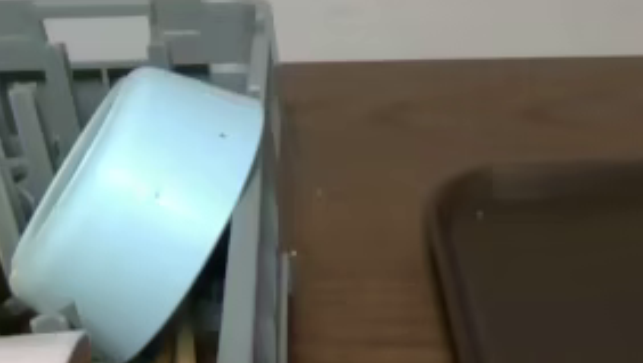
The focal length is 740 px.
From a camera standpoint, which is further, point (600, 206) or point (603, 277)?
point (600, 206)

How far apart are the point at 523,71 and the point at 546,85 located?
29mm

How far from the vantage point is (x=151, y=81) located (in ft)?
0.948

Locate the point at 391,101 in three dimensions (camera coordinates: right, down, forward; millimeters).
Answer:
(53, -59, 547)

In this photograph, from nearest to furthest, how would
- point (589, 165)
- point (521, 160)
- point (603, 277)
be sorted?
point (603, 277) < point (589, 165) < point (521, 160)

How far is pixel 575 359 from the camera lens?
31.5cm

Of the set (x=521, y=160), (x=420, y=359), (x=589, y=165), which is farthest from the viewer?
(x=521, y=160)

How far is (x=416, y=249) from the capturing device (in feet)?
1.291

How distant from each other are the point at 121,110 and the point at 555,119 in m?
0.336

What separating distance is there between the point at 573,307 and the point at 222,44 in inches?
10.10

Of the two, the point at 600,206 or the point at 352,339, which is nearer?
the point at 352,339

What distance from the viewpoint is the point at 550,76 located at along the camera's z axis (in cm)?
57.2

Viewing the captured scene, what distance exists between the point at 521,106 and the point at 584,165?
10.6 centimetres

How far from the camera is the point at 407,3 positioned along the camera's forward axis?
58.8 centimetres

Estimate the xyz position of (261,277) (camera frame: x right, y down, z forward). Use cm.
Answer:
(-1.9, 3.1, 24.6)

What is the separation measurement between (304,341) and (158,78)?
132 millimetres

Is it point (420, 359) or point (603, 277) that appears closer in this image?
point (420, 359)

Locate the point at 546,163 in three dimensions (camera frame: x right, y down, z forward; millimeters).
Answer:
(145, -12, 463)

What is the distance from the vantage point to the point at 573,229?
15.48 inches

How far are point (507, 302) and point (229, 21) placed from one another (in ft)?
0.765

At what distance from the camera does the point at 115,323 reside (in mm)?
264

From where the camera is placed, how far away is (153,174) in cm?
26.0

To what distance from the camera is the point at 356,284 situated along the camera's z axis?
372mm
